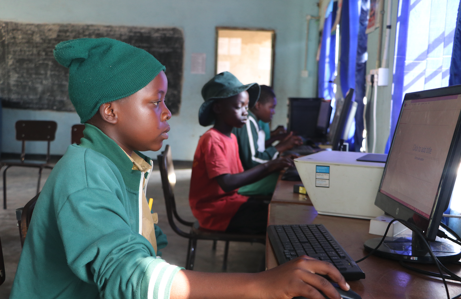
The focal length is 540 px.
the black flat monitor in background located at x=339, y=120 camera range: 2.33 m
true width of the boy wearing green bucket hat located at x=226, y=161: 0.39 m
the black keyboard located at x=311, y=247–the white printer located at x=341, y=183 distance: 0.31 m
